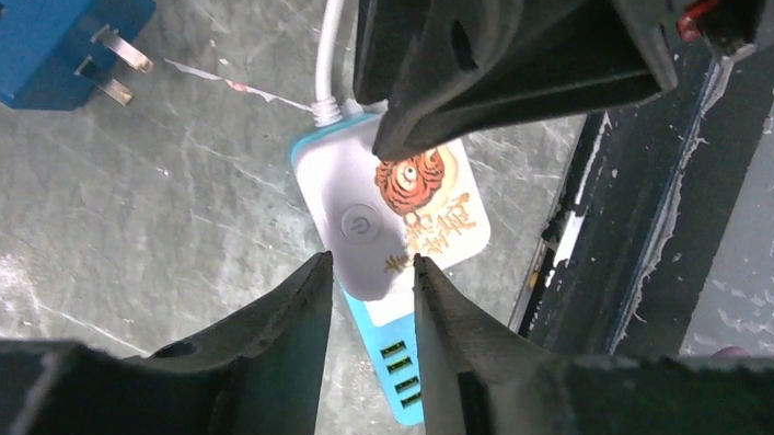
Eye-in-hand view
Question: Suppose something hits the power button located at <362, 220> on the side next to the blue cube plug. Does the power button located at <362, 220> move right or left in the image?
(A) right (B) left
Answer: A

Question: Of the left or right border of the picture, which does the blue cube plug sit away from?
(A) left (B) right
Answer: B

